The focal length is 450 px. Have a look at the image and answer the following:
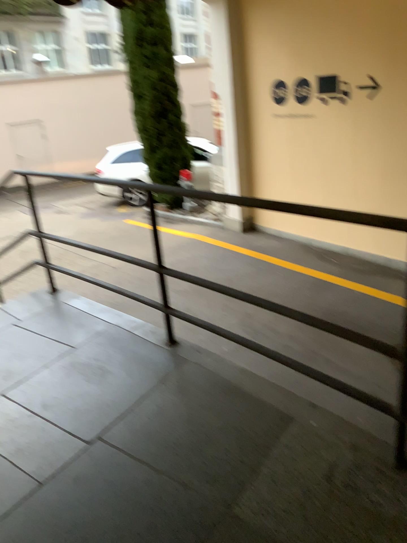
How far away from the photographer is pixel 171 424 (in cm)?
199

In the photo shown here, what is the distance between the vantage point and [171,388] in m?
2.23

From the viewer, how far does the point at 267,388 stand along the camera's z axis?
2199mm

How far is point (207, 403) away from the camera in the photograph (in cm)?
210

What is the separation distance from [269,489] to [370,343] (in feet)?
2.12

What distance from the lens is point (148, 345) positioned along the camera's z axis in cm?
260

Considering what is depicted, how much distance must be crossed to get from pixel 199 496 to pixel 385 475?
680 millimetres

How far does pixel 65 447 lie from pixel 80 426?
13 cm

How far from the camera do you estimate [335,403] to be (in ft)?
10.3

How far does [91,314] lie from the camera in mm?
3062

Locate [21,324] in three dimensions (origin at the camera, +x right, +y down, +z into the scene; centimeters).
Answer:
(-121, 39, 300)

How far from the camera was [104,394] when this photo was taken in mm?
2227

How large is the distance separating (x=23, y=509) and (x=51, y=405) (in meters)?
0.59

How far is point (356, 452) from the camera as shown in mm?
1742

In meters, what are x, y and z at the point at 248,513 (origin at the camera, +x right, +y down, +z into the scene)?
(0.16, 0.85, 1.54)

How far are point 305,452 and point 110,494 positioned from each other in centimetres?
76

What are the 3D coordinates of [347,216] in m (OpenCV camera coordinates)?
(0.47, -0.16, 1.46)
